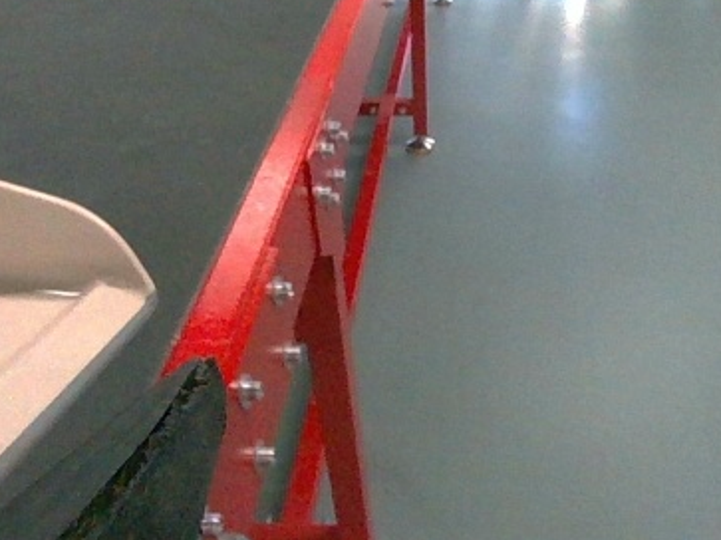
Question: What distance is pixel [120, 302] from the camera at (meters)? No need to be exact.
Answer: 0.28 meters

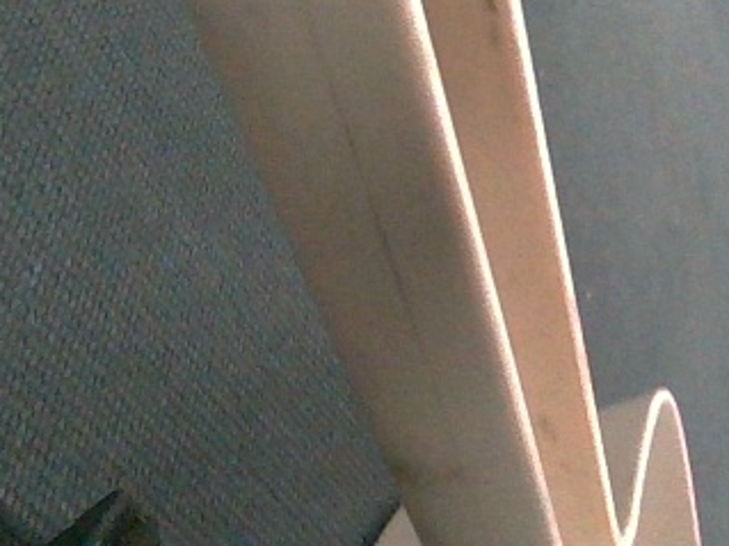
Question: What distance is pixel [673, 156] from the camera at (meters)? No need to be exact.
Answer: 0.59 meters

